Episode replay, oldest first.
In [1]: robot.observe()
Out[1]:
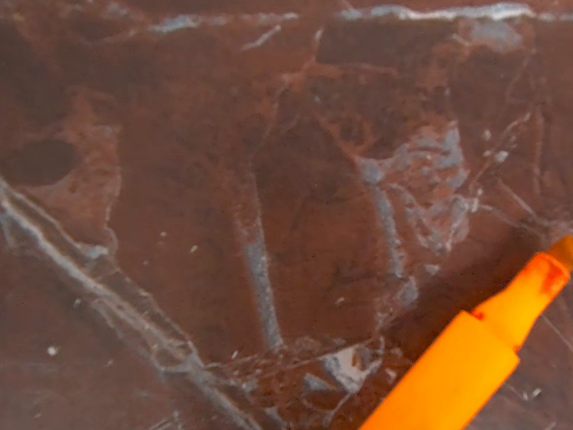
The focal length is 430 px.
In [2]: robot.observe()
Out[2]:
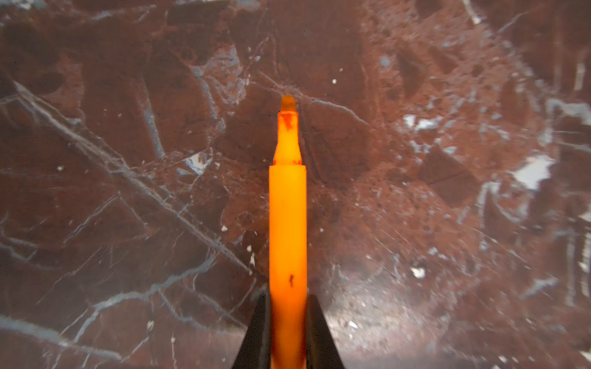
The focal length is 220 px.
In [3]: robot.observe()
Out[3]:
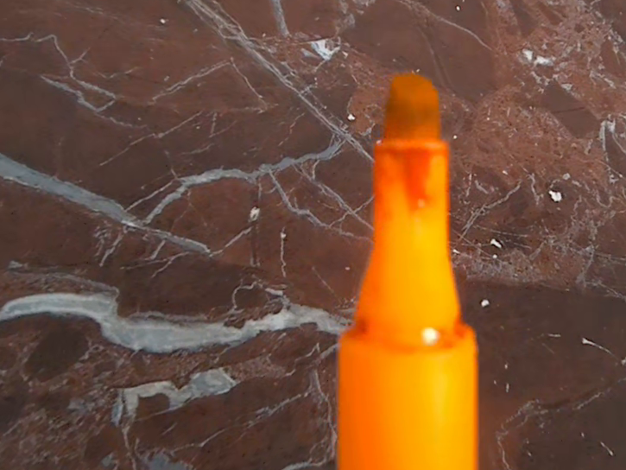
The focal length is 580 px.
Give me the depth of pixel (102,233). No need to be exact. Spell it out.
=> Eight inches.
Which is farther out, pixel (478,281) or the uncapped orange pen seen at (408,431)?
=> Pixel (478,281).
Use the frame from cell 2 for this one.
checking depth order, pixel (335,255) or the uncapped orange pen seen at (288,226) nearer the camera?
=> The uncapped orange pen seen at (288,226).
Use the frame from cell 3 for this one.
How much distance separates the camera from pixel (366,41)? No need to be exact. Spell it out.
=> Ten inches.
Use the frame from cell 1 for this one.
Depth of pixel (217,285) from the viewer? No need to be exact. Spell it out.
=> Four inches.
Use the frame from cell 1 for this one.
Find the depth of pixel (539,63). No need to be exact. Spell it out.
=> Four inches.
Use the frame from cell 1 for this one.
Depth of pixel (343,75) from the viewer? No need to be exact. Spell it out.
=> Four inches.
